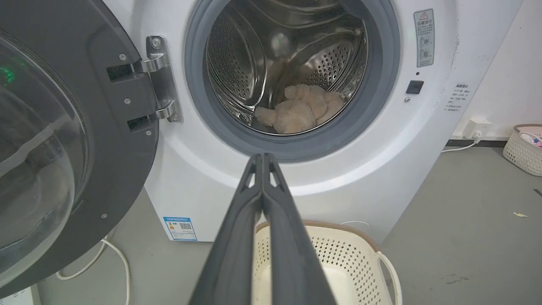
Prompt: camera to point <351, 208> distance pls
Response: 19.1 inches

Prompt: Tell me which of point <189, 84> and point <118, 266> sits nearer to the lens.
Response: Point <189, 84>

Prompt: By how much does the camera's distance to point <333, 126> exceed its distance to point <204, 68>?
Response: 3.9 inches

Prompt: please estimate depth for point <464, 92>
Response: 12.6 inches

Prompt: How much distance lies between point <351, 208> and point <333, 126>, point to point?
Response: 8.0 inches

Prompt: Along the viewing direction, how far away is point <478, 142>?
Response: 40.0 inches

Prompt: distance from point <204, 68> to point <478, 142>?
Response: 54.7 inches

